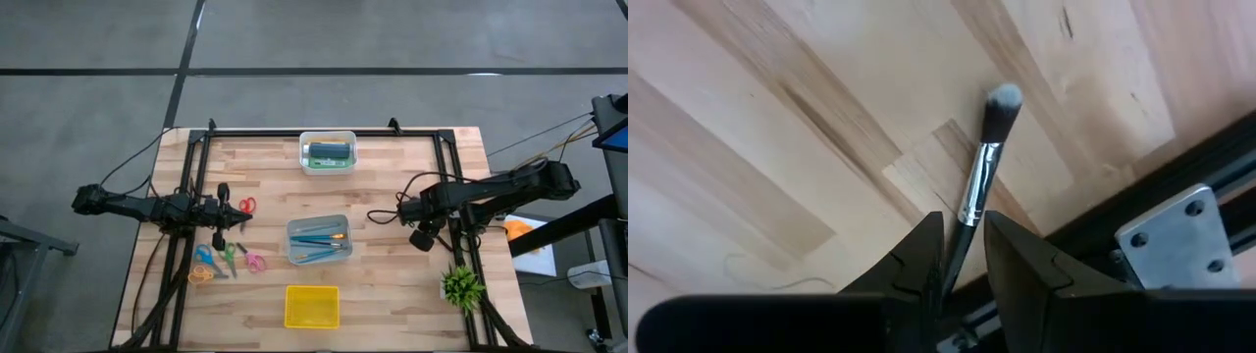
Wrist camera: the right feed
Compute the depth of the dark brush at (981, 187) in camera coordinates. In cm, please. It's 16 cm away.
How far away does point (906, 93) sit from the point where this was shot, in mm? Somewhere near 139 mm.
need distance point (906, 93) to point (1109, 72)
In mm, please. About 93 mm apart.
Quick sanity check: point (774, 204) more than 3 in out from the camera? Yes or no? Yes.
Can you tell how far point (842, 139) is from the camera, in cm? 15 cm or so.
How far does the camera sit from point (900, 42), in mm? Roughly 129 mm.
